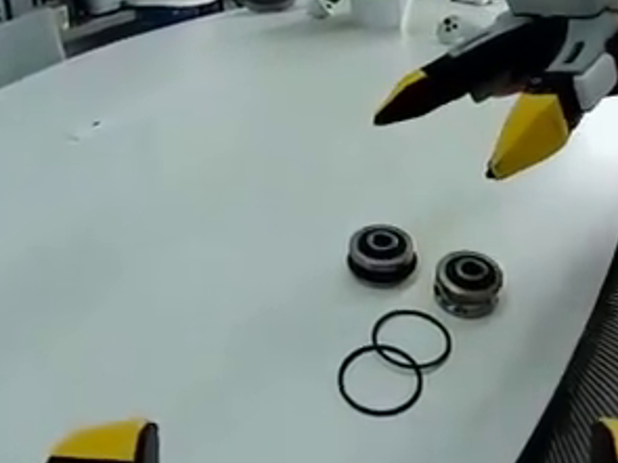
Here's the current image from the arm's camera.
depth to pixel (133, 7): 1210 millimeters
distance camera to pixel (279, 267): 296 millimeters
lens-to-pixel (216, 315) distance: 265 millimeters
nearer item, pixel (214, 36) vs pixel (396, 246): pixel (396, 246)
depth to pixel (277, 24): 990 millimeters
